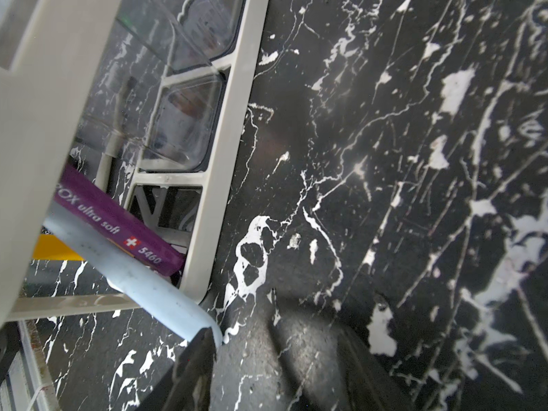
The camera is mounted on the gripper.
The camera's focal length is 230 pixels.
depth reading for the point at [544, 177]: 8.0 cm.
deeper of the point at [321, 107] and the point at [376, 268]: The point at [321, 107].
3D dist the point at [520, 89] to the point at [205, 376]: 14.9 cm.
